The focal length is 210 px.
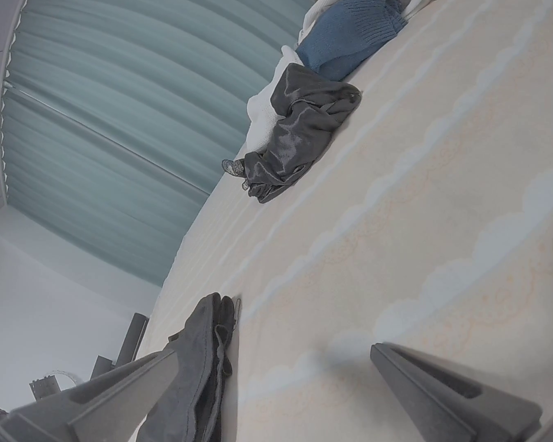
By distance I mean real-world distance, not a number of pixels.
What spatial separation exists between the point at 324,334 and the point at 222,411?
12.4 cm

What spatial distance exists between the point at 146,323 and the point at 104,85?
244.7cm

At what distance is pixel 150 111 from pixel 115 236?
4.736 feet

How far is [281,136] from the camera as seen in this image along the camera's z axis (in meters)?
0.25

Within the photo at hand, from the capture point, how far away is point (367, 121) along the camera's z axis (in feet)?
0.63

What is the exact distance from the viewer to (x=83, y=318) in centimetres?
181.4

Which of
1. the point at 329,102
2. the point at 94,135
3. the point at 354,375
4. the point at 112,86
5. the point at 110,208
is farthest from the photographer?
the point at 110,208

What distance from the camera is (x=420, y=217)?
0.10 meters

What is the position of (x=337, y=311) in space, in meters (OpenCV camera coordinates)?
(0.035, 0.051, 0.111)

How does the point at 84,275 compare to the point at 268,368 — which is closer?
the point at 268,368

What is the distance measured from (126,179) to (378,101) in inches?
80.64

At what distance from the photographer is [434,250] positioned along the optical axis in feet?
0.27

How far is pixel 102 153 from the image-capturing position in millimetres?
1473

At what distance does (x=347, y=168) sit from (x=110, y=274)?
2.96 m

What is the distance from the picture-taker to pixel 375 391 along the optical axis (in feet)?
0.22

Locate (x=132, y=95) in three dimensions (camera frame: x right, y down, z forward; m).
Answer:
(-1.037, -0.955, 1.265)

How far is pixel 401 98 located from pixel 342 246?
14.4cm

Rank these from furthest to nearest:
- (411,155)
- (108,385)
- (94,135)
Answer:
(94,135) > (411,155) > (108,385)

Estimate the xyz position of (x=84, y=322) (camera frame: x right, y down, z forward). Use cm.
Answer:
(-232.1, 116.0, 179.8)

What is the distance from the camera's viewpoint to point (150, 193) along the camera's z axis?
1.74m

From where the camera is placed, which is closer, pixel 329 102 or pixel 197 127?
pixel 329 102

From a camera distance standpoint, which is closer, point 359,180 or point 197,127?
point 359,180

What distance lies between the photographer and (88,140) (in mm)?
1386
